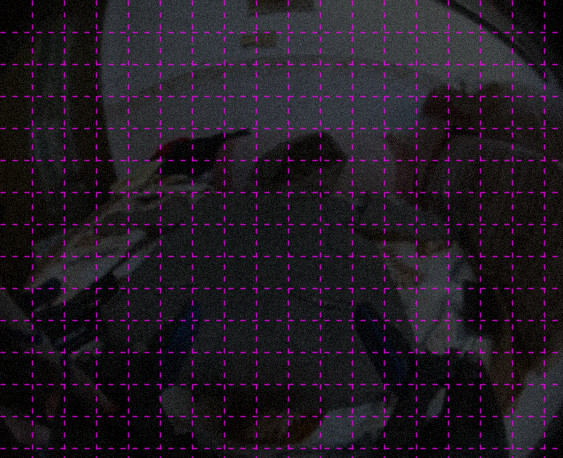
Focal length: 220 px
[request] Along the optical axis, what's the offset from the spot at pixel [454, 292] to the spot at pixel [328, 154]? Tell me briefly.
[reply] Looks like 31.4cm.
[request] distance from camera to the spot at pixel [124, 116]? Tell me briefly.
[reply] Somewhere near 96.5cm.
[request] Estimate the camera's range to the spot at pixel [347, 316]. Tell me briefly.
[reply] Estimated at 30.0cm.
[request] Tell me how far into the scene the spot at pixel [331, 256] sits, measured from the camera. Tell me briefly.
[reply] That's 42.5cm.
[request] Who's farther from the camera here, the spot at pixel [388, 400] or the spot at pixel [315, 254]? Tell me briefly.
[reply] The spot at pixel [315, 254] is more distant.
